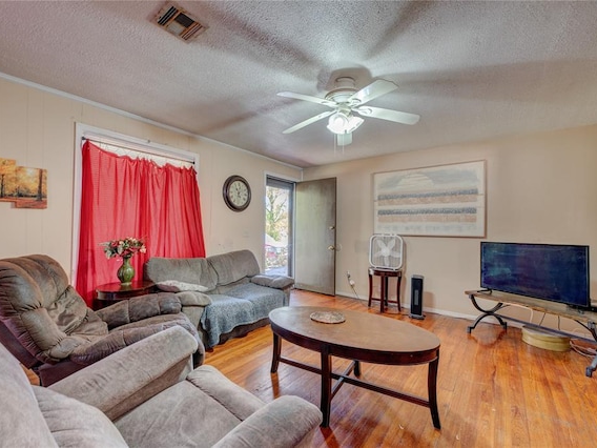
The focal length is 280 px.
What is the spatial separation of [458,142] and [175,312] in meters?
4.03

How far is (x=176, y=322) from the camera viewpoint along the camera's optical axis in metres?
1.88

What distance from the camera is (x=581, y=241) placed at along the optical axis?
322 cm

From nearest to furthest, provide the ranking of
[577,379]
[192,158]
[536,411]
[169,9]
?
[169,9] < [536,411] < [577,379] < [192,158]

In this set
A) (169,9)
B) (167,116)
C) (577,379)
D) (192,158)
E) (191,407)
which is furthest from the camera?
(192,158)

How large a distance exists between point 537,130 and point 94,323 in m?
4.89

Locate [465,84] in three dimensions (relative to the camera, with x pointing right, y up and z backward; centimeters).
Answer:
(136, 114, -233)

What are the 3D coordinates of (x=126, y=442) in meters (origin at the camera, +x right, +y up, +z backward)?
(-0.64, -0.80, -1.02)

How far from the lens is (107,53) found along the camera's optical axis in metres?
1.93

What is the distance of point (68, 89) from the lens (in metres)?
2.45

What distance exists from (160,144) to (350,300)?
12.0 ft

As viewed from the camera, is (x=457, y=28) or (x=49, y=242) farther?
(x=49, y=242)

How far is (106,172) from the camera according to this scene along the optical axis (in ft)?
9.20

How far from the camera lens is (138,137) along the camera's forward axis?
3.08 meters

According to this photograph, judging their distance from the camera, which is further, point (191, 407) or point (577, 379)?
point (577, 379)

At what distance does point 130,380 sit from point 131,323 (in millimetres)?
1071

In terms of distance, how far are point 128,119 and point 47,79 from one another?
768 millimetres

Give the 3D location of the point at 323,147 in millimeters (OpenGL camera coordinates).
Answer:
(360, 1135, -4201)

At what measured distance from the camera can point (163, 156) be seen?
333 centimetres

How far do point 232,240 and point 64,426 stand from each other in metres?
3.45

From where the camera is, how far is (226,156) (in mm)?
4081

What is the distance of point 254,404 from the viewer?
4.04 ft

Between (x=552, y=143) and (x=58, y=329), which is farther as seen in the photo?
(x=552, y=143)
